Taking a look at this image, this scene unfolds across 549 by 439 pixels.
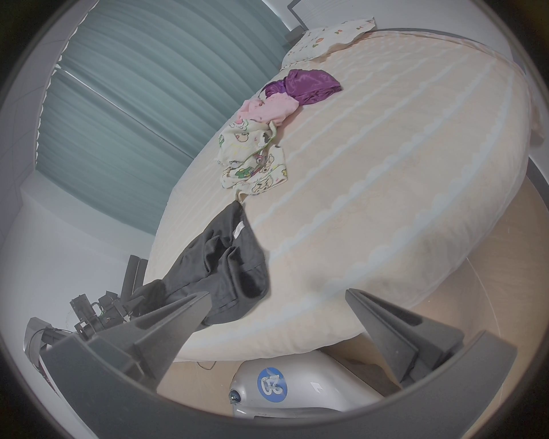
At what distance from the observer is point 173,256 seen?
48.5 cm

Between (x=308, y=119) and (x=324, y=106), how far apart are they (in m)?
0.052

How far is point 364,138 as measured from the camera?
18.3cm

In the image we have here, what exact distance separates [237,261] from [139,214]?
8.457ft

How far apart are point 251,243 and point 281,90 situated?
0.448 metres

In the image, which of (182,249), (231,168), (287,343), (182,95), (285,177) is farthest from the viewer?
(182,95)

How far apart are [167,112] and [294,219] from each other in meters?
1.780

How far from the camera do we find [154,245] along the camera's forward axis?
2.846ft

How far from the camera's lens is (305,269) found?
0.164m

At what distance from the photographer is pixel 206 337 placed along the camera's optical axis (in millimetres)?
215

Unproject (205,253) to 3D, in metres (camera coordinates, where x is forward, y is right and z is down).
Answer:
(0.248, -0.123, 0.060)

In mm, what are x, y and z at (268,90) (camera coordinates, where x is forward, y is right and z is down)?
(388, -19, -421)

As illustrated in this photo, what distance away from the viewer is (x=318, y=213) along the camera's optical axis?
18.4cm

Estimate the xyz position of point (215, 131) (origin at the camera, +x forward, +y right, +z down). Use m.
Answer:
(1.400, -0.641, -0.960)

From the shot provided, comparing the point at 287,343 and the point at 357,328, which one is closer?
the point at 357,328

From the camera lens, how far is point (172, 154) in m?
1.421

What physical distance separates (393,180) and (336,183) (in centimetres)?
7.1

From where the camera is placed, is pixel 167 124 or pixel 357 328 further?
pixel 167 124

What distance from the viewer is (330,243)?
159mm

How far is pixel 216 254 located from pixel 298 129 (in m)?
0.318

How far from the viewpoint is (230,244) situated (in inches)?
10.64

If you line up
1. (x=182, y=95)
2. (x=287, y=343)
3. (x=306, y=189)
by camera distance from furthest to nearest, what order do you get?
1. (x=182, y=95)
2. (x=306, y=189)
3. (x=287, y=343)

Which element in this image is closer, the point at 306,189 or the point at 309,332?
the point at 309,332
